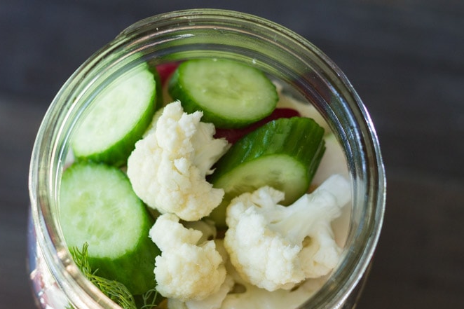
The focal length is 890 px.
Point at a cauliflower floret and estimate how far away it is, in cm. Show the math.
Pixel: (284, 235)
Edges: (231, 260), (349, 200)
Size in pixels = sqrt((349 - 231)^2 + (260 - 200)^2) = 132 px
True size: about 3.2 cm
Distance = focal length * true size / size in pixels = 890 * 3.2 / 132 = 21.6 cm
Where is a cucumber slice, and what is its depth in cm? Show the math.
Pixel: (108, 223)
Edges: (73, 165), (146, 289)
Size in pixels = sqrt((146 - 73)^2 + (289 - 165)^2) = 144 px
True size: about 3.5 cm
Distance = focal length * true size / size in pixels = 890 * 3.5 / 144 = 21.6 cm
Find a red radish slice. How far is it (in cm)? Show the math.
Pixel: (252, 127)
Edges: (214, 136), (296, 110)
Size in pixels = sqrt((296 - 214)^2 + (136 - 110)^2) = 86 px
True size: about 2.2 cm
Distance = focal length * true size / size in pixels = 890 * 2.2 / 86 = 22.8 cm
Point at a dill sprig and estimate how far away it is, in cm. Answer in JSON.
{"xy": [130, 300], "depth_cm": 21.5}
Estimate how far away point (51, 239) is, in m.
0.204
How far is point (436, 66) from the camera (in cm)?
31.2
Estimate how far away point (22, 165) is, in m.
0.304
